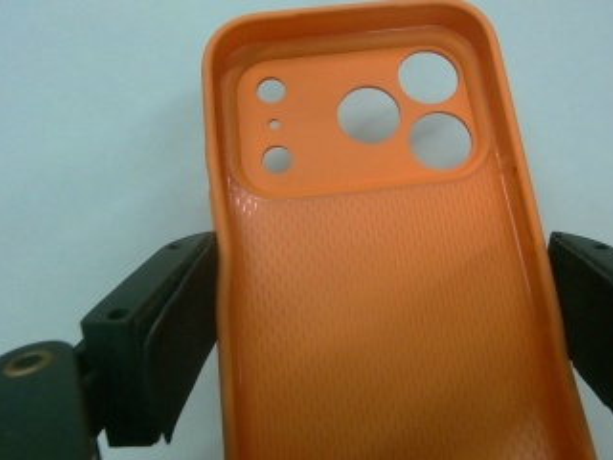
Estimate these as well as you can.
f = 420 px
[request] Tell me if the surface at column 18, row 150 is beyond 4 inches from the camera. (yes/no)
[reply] Yes.
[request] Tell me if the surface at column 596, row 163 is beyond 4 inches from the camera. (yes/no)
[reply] Yes.
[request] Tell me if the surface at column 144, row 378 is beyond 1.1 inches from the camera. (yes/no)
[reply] Yes.
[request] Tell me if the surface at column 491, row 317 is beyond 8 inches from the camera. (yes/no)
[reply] No.
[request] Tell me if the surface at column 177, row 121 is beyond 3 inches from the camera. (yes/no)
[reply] Yes.
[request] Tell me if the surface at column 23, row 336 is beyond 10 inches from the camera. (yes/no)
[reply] No.
